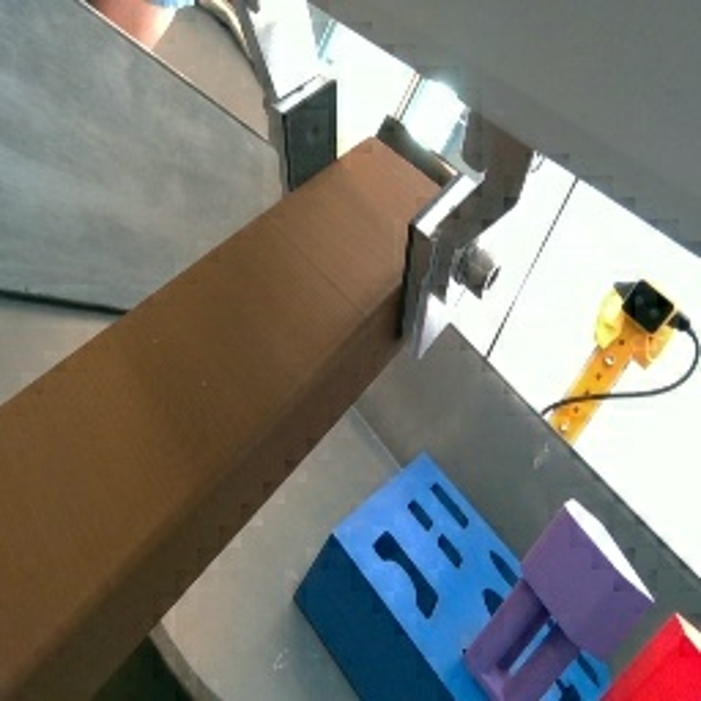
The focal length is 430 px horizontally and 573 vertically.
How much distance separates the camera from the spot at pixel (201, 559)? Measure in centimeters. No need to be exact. 10 cm
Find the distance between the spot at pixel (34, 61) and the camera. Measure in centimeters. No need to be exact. 34 cm
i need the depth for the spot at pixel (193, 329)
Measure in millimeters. 105 mm
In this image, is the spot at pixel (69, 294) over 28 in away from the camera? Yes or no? no
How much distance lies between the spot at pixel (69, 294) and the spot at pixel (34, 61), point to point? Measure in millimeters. 140 mm
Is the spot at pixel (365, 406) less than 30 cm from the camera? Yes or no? no
